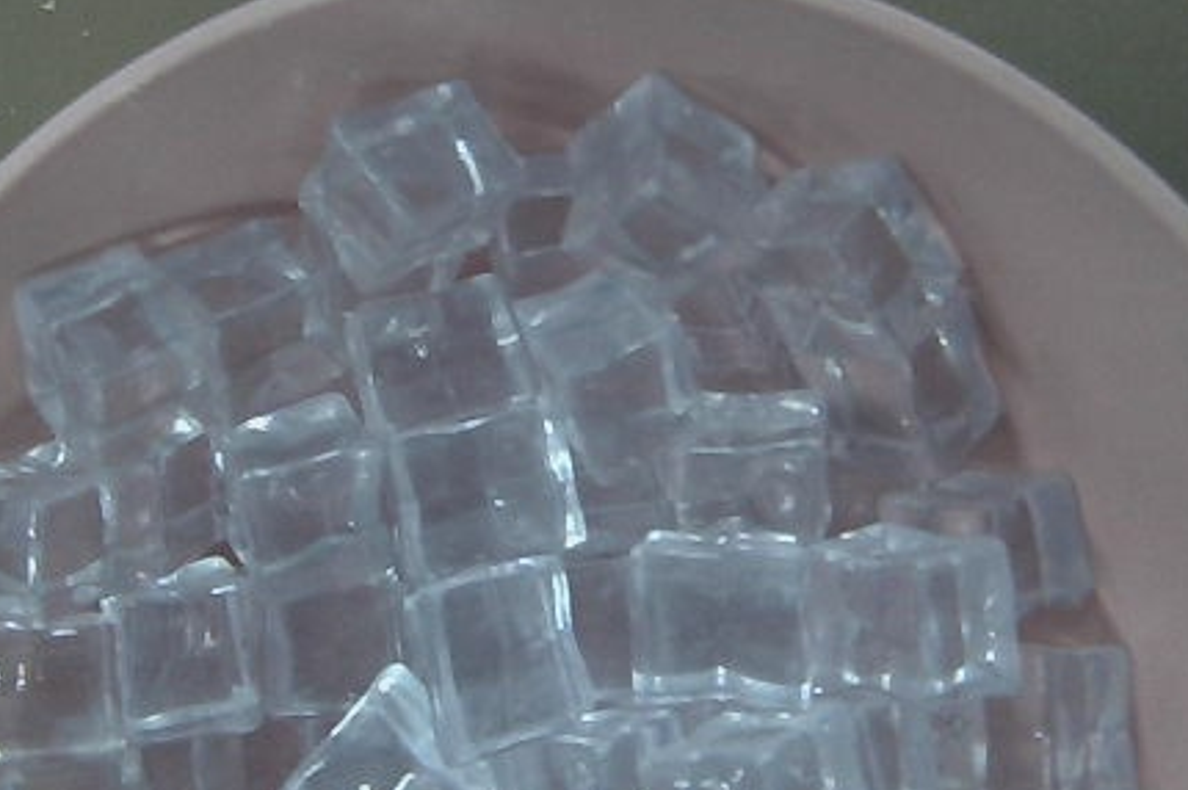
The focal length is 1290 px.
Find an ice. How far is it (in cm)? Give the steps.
Position in the image: (484, 633)
Edge pixels: (472, 570), (523, 739)
Apparent span = √((523 - 472)² + (739 - 570)²) = 177 px
Physical span ≈ 2.5 cm
Distance from the camera = focal length · physical span / apparent span = 1290 · 2.5 / 177 = 18.2 cm
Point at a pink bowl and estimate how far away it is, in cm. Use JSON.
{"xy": [1156, 379], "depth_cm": 17.1}
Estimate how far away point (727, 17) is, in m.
0.162
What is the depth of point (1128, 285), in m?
0.165
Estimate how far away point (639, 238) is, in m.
0.188
